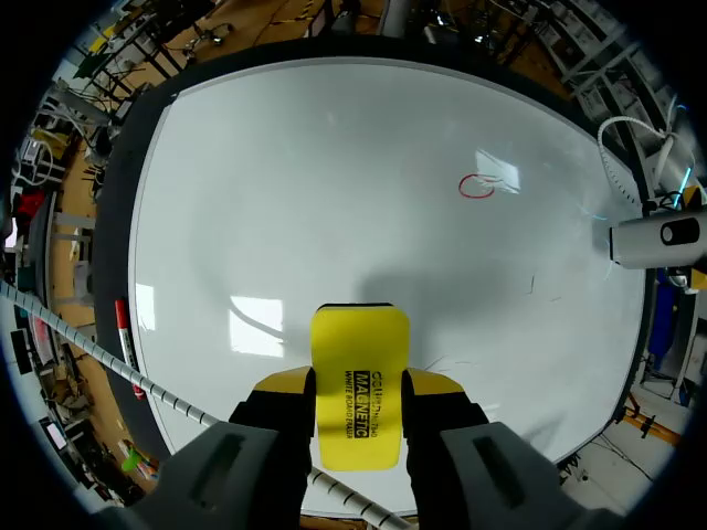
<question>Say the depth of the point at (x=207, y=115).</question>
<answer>That's 0.180 m.</answer>
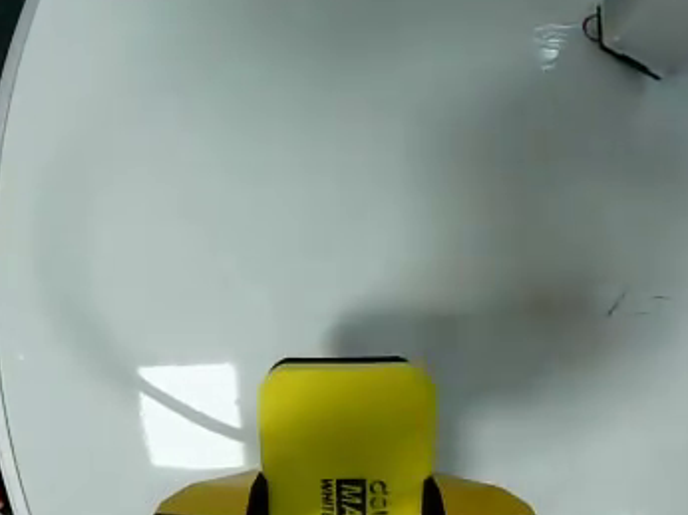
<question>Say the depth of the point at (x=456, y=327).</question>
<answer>That's 0.171 m.</answer>
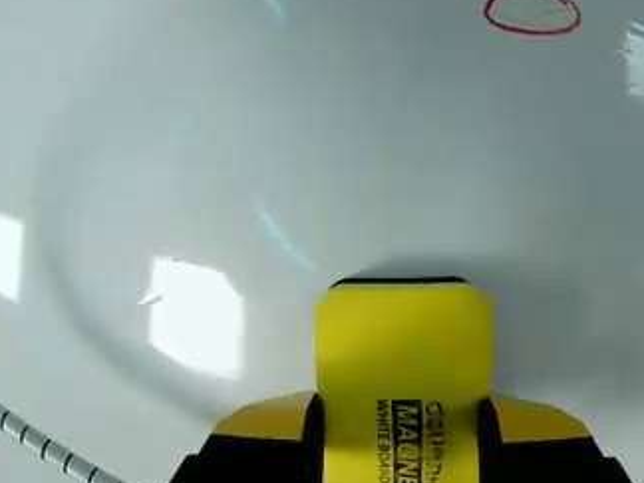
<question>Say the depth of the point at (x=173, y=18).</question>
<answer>That's 0.152 m.</answer>
